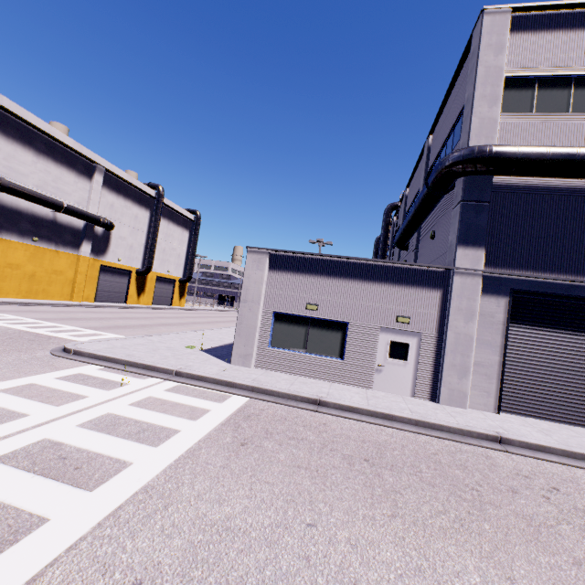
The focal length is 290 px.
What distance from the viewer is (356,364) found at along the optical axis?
1128 cm

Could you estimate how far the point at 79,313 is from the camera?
2416 centimetres

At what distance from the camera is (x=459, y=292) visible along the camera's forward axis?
1056 cm

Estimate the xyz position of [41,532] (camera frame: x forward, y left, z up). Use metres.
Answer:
(3.38, 2.90, -2.77)

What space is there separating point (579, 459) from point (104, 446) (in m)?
11.2

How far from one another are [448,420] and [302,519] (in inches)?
256

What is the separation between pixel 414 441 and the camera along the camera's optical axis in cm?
752

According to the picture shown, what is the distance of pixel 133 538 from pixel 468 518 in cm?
492

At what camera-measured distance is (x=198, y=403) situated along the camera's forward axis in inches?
315

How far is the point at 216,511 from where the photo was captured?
161 inches

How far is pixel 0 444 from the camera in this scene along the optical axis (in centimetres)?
492

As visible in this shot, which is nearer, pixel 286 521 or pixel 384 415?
pixel 286 521

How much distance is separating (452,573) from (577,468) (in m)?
6.31

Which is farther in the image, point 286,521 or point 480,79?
point 480,79

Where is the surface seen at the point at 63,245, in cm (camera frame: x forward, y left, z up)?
(2953, 2312, 475)

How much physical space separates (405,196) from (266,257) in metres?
19.9

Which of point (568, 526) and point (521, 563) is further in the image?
point (568, 526)

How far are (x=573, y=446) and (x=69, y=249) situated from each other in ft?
128

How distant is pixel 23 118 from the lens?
24109mm

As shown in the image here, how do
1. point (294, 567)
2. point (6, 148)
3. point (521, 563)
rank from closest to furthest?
point (294, 567)
point (521, 563)
point (6, 148)

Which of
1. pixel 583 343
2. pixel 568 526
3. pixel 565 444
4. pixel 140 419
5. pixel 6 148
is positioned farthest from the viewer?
pixel 6 148

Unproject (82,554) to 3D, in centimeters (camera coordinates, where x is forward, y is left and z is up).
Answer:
(318, 228, -285)

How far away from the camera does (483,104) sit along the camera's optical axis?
428 inches
